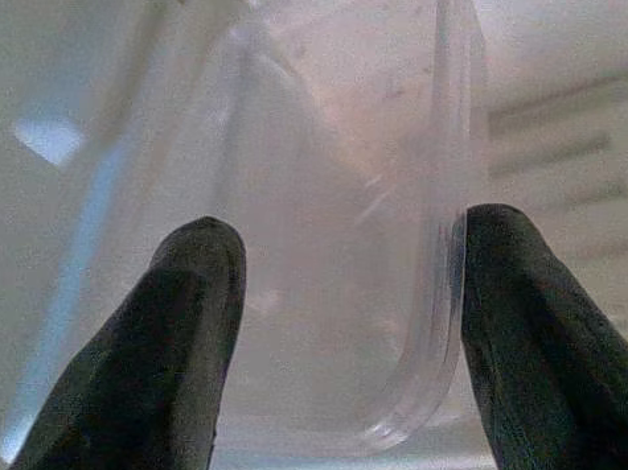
- Calculate the distance from point x=510, y=287 to point x=493, y=248. Report lengths in cm. Roughly is fine.
- 1 centimeter
- How far are point x=530, y=32 and point x=477, y=334 from each other? Report lengths in cm. Roughly is fine.
- 25 centimeters
- distance from camera to point x=477, y=334? Report lengths in cm. Roughly is fine.
- 8 centimeters
- How far into the scene is point x=488, y=211, counting from the camera? Report lengths in cm. Roughly is fine.
- 9 centimeters
- Need depth of point x=493, y=248 from the camera. Report lengths in cm. Roughly is fine.
- 8 centimeters
- Tell me which of point x=429, y=246 and point x=510, y=287 is more distant from the lens.
- point x=429, y=246
- What's the distance between point x=429, y=246 and point x=68, y=392? Report lengths in cm. Roughly is fine.
- 6 centimeters
